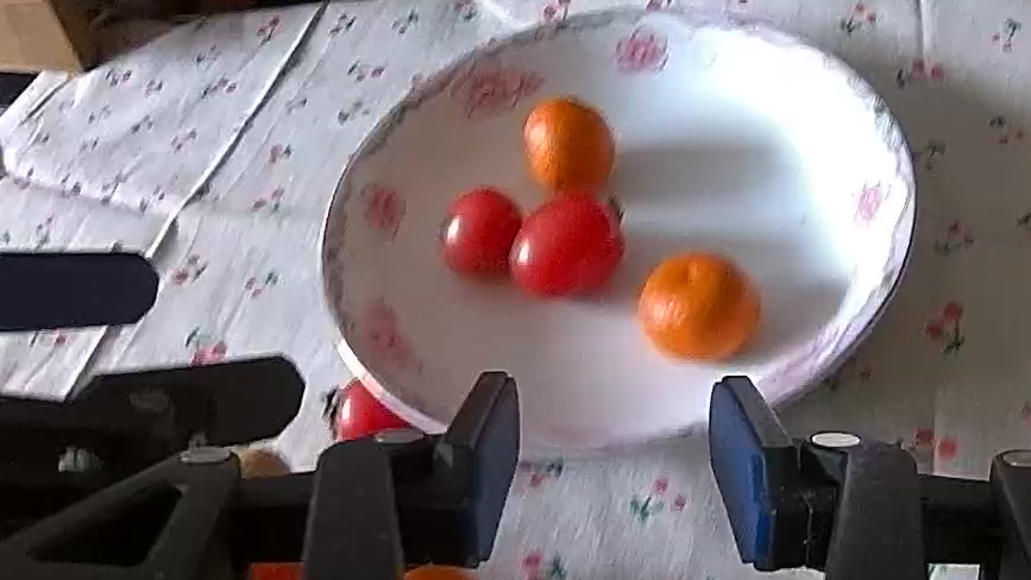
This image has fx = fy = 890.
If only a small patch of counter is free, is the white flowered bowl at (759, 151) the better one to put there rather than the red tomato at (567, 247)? no
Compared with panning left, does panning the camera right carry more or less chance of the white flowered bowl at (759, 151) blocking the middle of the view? more
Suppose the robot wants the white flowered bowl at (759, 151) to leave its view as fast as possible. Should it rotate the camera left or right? left
